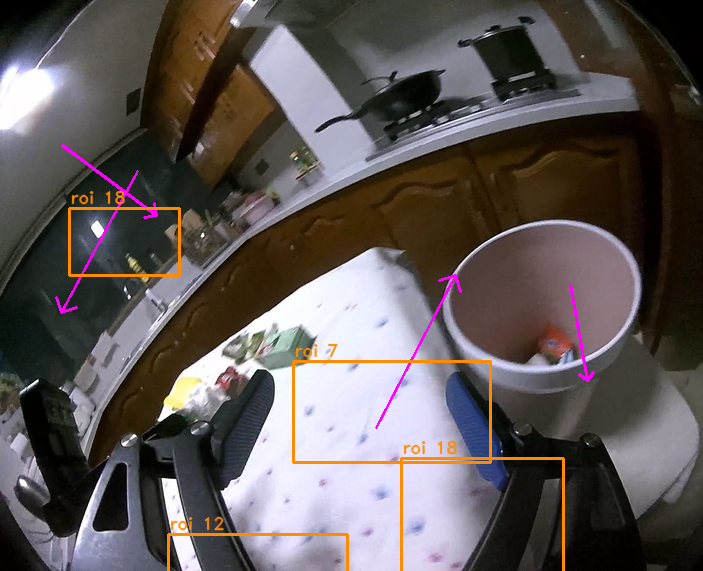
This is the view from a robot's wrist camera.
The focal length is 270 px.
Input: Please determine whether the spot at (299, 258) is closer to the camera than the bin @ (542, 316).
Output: No.
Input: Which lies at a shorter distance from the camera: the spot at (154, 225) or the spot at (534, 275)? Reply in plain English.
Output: Between the spot at (154, 225) and the spot at (534, 275), the one closer to the camera is the spot at (534, 275).
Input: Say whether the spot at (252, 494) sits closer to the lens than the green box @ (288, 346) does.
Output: Yes.
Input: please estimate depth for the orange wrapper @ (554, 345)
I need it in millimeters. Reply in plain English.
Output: The camera sees the orange wrapper @ (554, 345) at a depth of 322 millimeters.
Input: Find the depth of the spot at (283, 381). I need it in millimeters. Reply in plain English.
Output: The estimated depth of the spot at (283, 381) from the camera is 358 millimeters.
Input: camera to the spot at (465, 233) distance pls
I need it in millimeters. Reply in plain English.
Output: The estimated depth of the spot at (465, 233) from the camera is 742 millimeters.
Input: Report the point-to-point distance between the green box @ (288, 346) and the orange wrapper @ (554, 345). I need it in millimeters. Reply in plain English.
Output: A string stretched from the green box @ (288, 346) to the orange wrapper @ (554, 345) would measure 392 millimeters.
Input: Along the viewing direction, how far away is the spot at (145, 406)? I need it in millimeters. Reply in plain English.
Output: The spot at (145, 406) lies at roughly 1070 millimeters from the camera.
